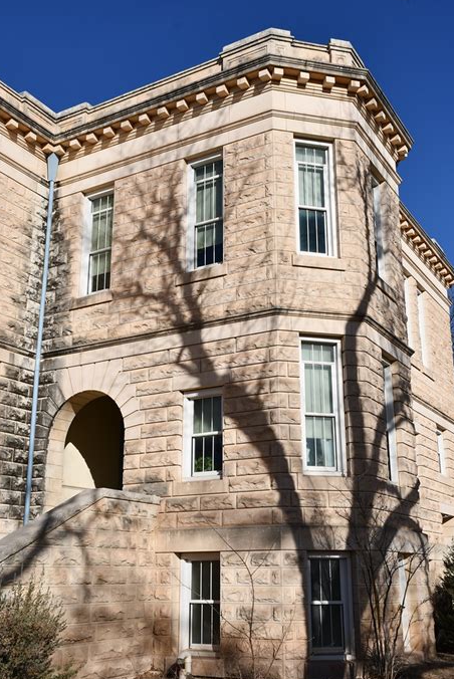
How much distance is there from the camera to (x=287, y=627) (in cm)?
1122

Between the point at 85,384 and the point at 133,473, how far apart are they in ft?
6.97

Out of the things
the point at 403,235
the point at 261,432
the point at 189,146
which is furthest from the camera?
the point at 403,235

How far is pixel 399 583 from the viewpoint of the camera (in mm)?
13017

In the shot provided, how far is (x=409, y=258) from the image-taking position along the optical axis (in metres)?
21.4

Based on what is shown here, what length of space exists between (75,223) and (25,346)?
284 cm

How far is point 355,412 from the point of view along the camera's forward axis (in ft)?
41.9

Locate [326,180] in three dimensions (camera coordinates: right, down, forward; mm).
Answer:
(1907, -3036, 14218)

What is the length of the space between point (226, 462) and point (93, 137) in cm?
775

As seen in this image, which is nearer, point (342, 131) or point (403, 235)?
point (342, 131)

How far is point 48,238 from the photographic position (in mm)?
16092

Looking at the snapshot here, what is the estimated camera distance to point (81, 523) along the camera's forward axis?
36.8 feet

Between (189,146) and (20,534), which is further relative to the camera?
(189,146)

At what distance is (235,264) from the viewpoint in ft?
44.2

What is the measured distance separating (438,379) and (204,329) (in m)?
11.4

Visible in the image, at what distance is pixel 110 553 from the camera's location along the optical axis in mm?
11743

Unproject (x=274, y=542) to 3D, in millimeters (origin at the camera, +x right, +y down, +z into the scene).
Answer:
(743, 3168, 11603)

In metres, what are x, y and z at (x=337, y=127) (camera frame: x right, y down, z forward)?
(2.13, -4.07, 14.28)

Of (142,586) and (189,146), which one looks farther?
(189,146)

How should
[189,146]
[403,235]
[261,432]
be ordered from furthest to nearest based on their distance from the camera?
[403,235] → [189,146] → [261,432]

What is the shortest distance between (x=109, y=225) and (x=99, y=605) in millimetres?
7857

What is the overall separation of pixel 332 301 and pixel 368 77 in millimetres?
4655

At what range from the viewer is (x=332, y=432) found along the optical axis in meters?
12.8
